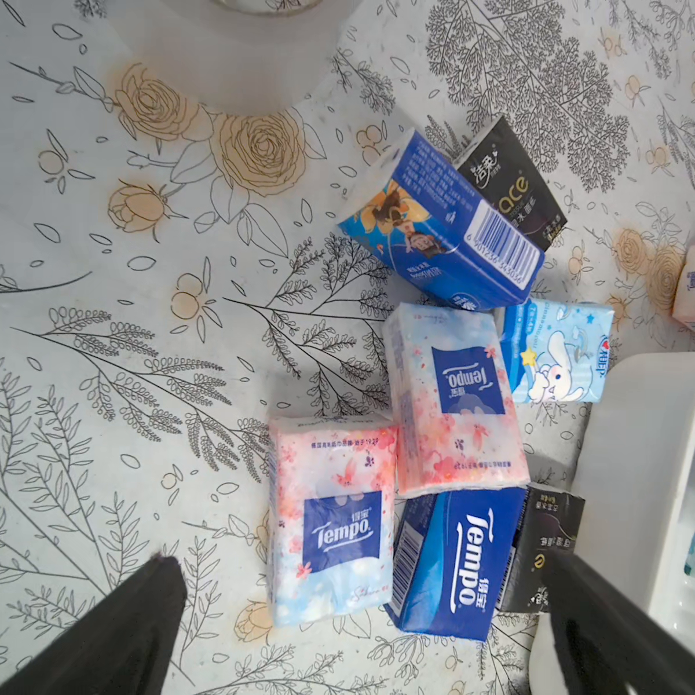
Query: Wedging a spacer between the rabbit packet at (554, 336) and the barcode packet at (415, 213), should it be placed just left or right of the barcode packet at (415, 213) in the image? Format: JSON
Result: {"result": "right"}
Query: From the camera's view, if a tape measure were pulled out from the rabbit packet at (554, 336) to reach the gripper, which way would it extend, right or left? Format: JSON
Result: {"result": "left"}
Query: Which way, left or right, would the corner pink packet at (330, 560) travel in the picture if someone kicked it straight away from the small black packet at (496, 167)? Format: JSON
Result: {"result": "left"}
